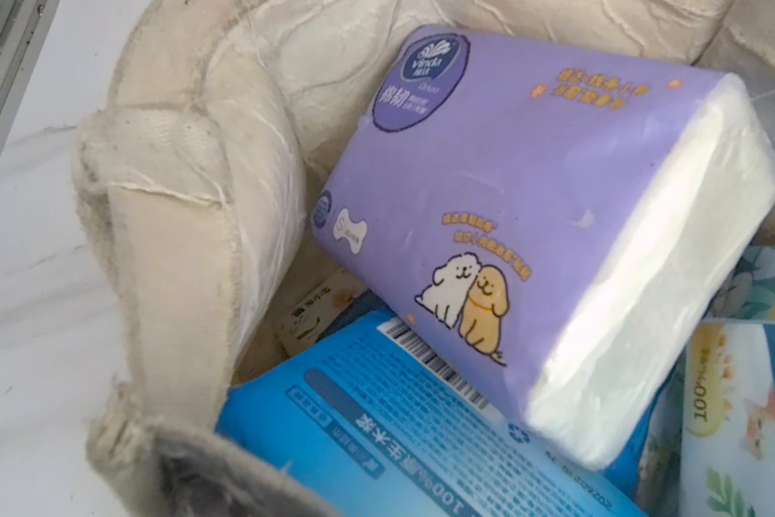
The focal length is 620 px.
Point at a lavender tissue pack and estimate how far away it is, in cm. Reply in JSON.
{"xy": [553, 189], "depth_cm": 17.7}
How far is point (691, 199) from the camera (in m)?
0.16
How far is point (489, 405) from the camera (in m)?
0.18
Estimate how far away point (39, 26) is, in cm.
49.9
